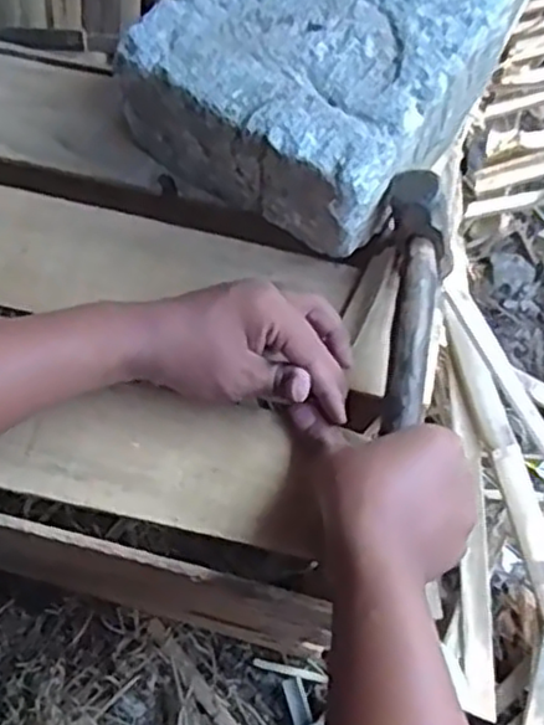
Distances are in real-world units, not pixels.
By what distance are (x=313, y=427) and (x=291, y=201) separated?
0.150 meters

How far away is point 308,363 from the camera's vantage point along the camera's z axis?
51.0 cm

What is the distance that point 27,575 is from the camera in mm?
789

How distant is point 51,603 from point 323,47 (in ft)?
1.860

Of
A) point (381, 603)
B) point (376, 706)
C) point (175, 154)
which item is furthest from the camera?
point (175, 154)

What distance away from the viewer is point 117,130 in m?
0.599

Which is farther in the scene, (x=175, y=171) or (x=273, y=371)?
(x=175, y=171)

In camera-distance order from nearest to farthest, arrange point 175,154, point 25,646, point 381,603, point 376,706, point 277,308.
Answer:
point 376,706 < point 381,603 < point 277,308 < point 175,154 < point 25,646

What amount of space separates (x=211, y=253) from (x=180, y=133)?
8.3 cm

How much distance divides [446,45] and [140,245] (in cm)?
23.4

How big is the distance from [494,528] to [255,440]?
407 millimetres

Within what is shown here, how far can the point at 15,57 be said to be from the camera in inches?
25.12

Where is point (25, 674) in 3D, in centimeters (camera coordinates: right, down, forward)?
(-23.7, 30.0, 74.2)

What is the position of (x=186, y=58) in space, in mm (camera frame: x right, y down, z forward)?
(-56, -193, 528)

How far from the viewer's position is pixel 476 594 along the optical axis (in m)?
0.812

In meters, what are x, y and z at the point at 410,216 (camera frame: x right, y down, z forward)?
(0.086, -0.092, 0.531)

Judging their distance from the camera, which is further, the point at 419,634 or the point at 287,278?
the point at 287,278

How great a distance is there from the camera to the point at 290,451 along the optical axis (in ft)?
1.725

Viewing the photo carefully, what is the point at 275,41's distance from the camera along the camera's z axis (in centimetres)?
53.3

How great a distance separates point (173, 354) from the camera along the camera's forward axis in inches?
19.16

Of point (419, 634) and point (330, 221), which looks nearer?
point (419, 634)

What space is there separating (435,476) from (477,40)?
0.926 ft

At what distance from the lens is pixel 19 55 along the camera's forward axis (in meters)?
0.650
